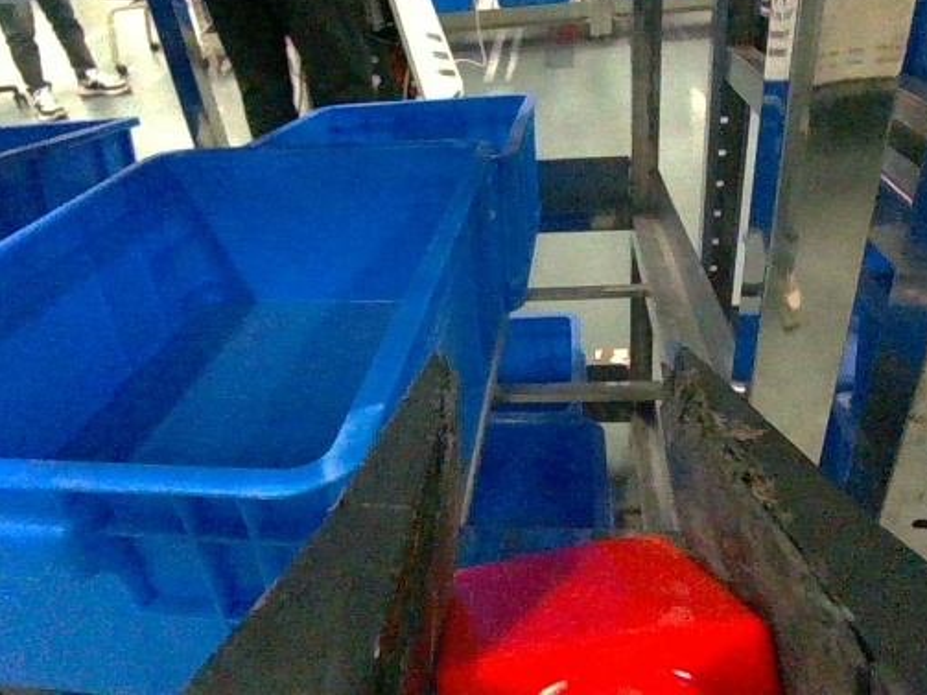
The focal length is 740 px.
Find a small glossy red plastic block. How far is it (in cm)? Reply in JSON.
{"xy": [607, 622], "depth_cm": 7.4}
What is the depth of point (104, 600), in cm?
32.7
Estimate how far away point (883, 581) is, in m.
0.062
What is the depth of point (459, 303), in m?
0.499
